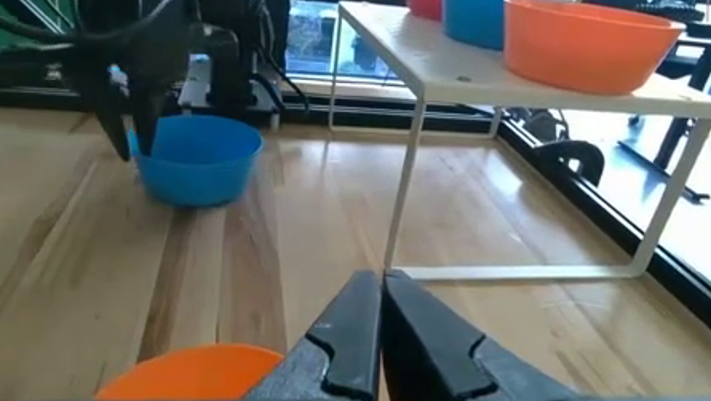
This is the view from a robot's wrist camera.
* **straight-line distance point (128, 198) to the orange bowl at (189, 369) (m):** 0.252
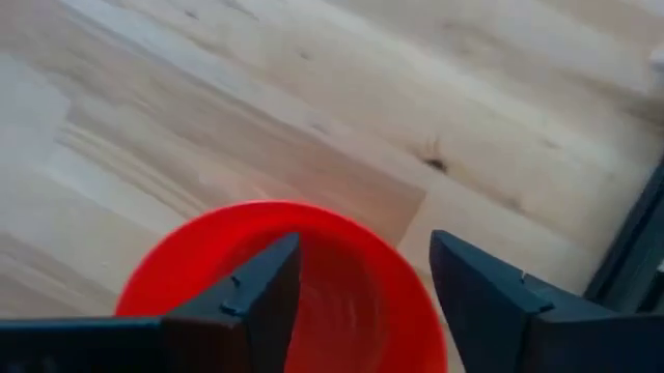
* **straight-line distance the bowl at (342, 300) to point (562, 90) (m):** 0.142
